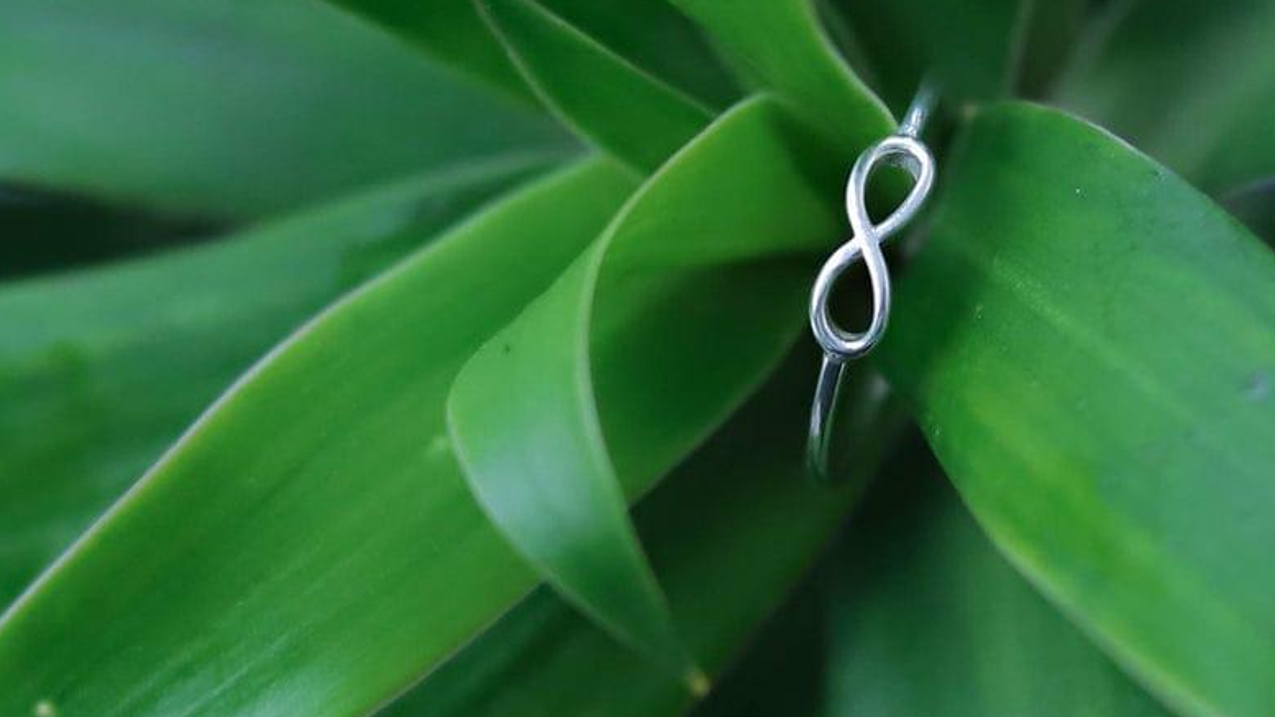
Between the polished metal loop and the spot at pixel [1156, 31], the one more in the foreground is the polished metal loop.
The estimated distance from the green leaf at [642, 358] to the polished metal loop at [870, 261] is 1.3 cm.
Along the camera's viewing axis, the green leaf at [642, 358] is 11.5 cm out.
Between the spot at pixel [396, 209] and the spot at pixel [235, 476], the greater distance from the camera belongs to the spot at pixel [396, 209].
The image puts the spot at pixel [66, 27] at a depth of 14.6 cm.
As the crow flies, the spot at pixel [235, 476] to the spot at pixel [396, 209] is 2.8 cm.
